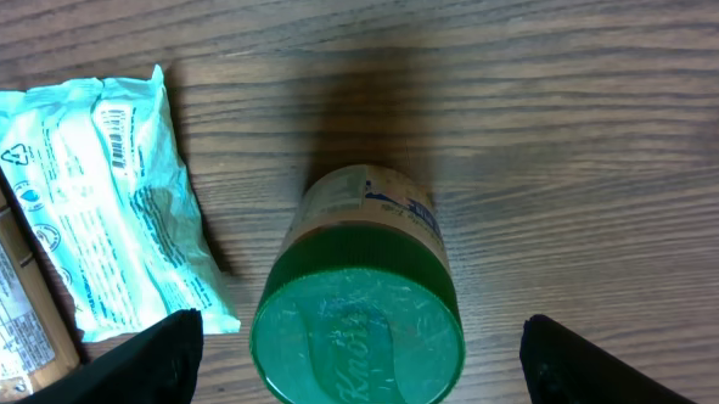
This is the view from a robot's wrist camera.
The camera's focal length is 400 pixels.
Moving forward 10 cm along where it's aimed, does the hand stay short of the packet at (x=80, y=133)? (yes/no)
no
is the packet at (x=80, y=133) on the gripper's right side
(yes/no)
no
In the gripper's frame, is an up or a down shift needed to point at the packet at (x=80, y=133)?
up
